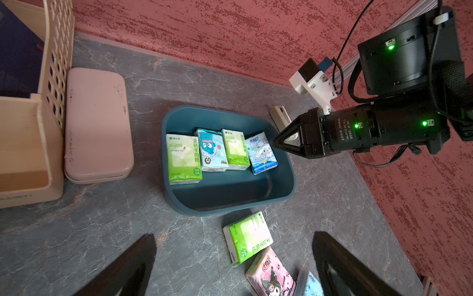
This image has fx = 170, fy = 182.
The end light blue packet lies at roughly 35 cm from the camera.
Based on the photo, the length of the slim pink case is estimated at 16 cm.
